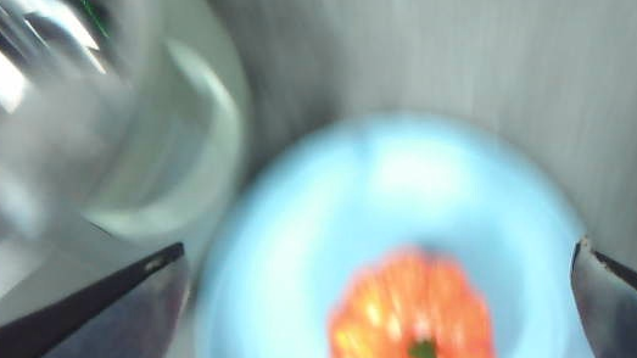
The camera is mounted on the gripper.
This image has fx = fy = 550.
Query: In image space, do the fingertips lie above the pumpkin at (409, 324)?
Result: Yes.
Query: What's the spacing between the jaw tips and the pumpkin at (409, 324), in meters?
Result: 0.114 m.
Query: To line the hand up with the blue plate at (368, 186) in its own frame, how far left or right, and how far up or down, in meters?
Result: Left: 0.008 m, down: 0.059 m.
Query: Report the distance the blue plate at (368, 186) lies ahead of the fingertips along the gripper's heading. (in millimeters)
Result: 169 mm.
